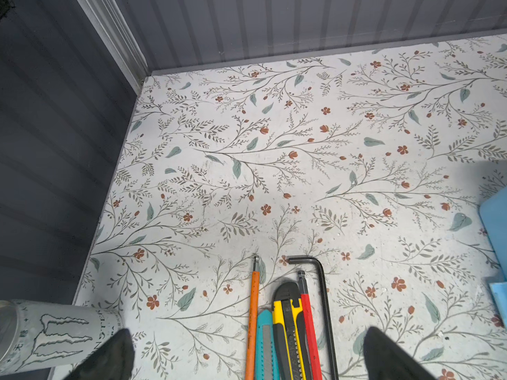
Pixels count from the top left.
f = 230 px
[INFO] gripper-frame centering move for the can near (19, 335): left 189 mm / down 89 mm
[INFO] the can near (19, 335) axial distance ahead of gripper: 71 mm
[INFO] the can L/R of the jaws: left
